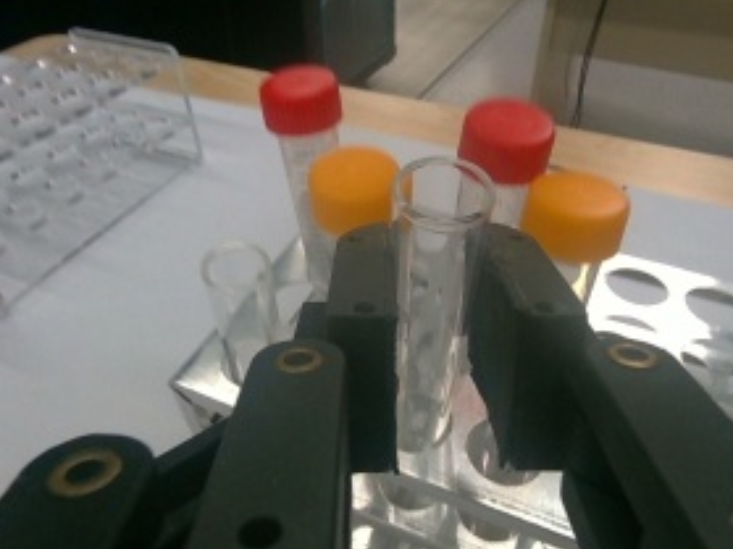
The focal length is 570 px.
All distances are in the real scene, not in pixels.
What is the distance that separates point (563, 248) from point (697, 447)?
0.063 m

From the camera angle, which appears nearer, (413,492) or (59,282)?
(413,492)

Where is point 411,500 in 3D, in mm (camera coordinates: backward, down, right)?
(-136, 54, 11)

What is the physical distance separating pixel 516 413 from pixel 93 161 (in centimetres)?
30.0

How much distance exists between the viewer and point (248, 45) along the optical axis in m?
1.481

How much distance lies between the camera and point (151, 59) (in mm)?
327

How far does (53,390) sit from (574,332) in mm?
236

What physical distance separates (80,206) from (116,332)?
0.269 feet

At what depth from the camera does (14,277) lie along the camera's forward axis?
27.8 centimetres

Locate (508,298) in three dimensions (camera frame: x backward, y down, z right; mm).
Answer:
(-81, 3, 20)

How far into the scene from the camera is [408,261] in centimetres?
9.2

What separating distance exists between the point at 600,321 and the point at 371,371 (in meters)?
0.108

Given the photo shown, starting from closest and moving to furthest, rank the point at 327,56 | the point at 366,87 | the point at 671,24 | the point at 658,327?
the point at 658,327, the point at 671,24, the point at 327,56, the point at 366,87

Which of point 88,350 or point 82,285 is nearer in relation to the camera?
point 88,350

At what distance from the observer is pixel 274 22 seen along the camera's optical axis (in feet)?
4.802

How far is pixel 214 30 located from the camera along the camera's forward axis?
1.421m

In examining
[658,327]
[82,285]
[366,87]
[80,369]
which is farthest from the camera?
[366,87]

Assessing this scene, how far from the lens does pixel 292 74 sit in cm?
15.3

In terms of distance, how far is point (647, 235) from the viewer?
1.009 feet

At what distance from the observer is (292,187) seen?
16.7cm

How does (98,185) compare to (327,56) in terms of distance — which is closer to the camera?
(98,185)

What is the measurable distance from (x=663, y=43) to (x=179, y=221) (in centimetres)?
134.3

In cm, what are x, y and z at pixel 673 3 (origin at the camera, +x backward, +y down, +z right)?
(-123.2, -60.0, 68.1)
